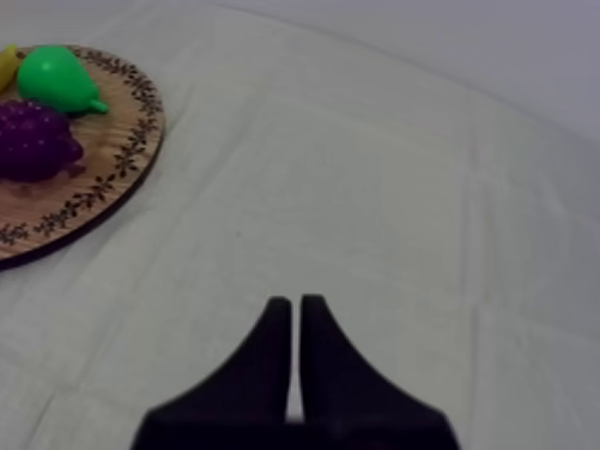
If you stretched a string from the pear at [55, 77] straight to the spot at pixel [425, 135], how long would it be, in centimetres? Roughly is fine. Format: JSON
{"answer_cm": 39}
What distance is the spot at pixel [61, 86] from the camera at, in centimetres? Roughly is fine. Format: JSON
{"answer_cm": 38}
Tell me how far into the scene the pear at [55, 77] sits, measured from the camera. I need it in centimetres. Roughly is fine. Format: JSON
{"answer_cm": 38}
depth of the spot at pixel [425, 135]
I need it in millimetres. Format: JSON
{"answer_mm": 492}
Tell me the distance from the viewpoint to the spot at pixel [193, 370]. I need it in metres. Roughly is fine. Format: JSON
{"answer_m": 0.27}
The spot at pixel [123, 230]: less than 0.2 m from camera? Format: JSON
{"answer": false}
